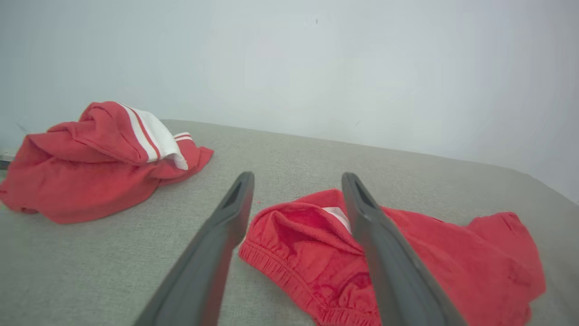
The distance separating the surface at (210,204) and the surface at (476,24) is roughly thirty-one inches.
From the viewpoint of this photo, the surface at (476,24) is twenty-two inches away.
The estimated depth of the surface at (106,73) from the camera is twenty-three inches.
